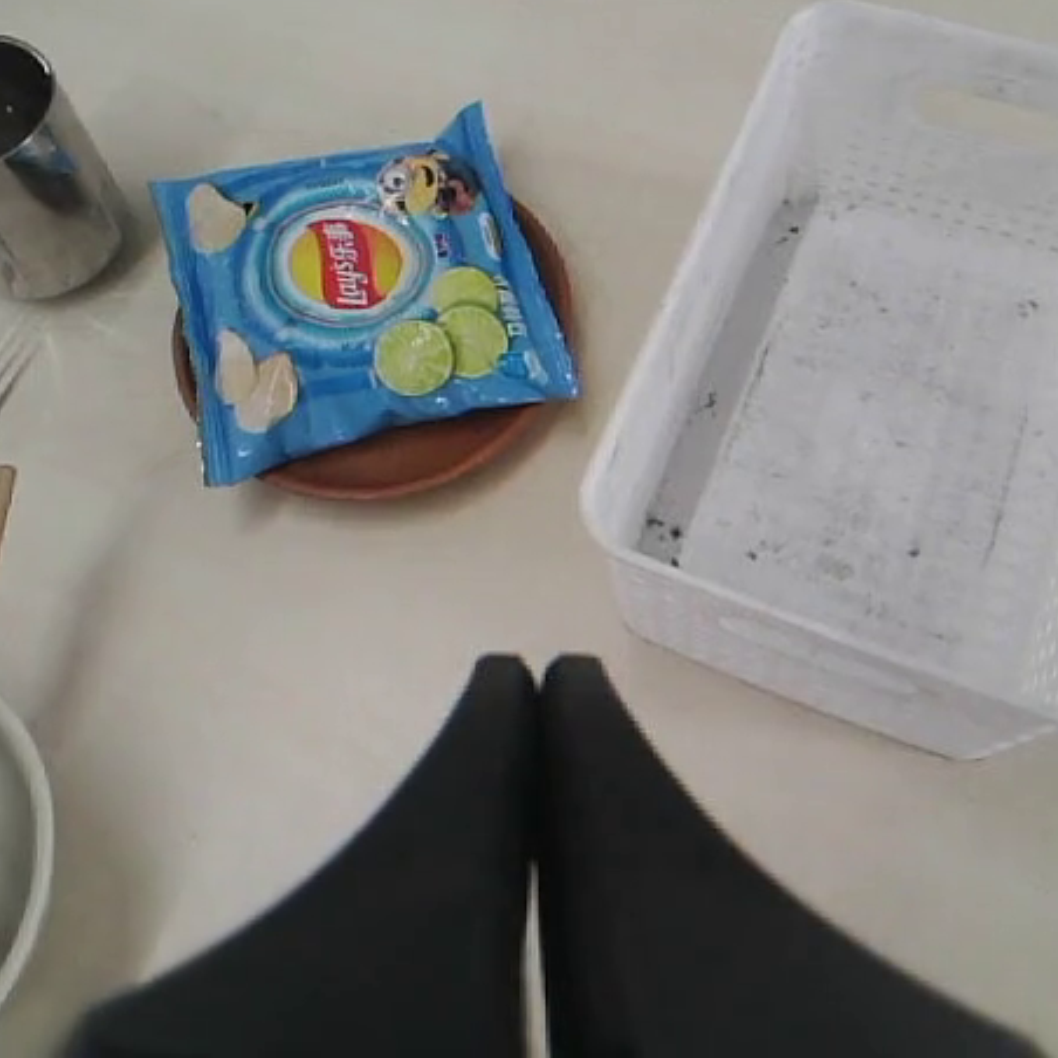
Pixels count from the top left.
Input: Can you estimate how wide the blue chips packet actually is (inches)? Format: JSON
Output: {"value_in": 4.9}
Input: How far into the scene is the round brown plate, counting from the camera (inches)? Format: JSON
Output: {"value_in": 16.1}
